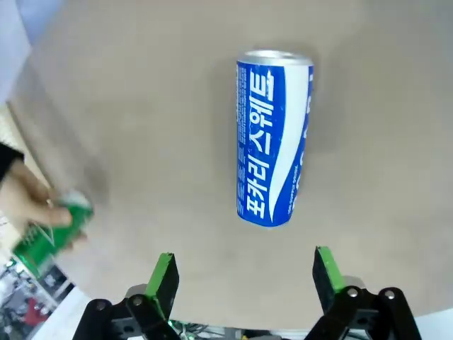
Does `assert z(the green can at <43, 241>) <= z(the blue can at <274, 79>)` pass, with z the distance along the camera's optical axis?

No.

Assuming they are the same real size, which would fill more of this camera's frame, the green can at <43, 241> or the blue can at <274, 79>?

The blue can.

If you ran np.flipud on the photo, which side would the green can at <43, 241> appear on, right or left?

Left.

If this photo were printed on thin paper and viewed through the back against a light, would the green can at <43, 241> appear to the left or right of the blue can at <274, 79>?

Right.

